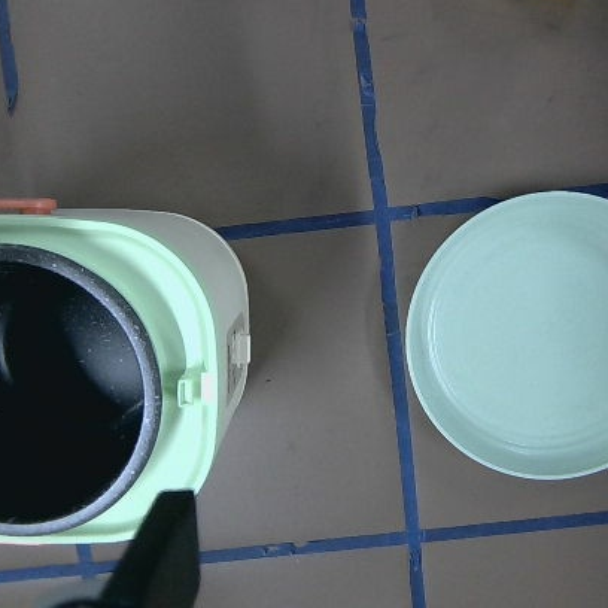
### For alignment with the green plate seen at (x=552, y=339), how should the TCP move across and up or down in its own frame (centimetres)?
right: 13 and down: 3

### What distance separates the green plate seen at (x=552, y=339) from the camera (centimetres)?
49

